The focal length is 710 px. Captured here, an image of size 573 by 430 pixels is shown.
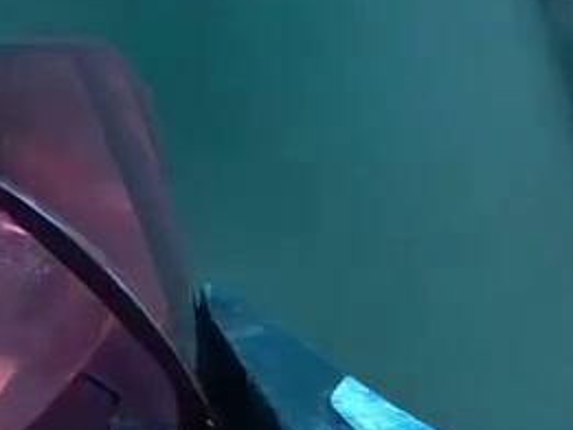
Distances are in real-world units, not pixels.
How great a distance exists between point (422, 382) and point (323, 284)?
0.07m

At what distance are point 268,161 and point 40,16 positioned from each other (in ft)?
0.42

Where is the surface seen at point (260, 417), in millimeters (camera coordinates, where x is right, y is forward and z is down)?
(-3, 75, 21)

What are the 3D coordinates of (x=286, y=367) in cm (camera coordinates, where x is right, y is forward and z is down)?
(0.0, 8.0, 1.7)

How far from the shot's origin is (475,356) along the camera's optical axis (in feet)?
1.30

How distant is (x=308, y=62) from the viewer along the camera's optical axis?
0.35 metres

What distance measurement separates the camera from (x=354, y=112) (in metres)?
0.36

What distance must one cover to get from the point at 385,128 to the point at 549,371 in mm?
158

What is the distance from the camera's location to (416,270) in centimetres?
38.1

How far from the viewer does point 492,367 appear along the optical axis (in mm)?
399

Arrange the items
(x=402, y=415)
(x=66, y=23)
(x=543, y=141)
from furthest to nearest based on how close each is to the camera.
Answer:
(x=543, y=141) > (x=66, y=23) > (x=402, y=415)

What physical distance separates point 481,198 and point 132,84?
0.19m

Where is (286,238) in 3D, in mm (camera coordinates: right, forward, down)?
(-1, 357, 11)

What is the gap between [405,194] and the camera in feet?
1.24

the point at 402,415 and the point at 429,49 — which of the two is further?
the point at 429,49

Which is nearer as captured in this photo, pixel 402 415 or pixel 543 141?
pixel 402 415

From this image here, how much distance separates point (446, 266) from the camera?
0.39 m

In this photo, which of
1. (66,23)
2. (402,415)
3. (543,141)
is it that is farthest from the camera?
(543,141)

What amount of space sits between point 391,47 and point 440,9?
0.03 metres

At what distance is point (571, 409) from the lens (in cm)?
41.7

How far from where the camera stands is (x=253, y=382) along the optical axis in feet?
0.25

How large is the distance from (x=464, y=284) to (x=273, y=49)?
15.4 cm
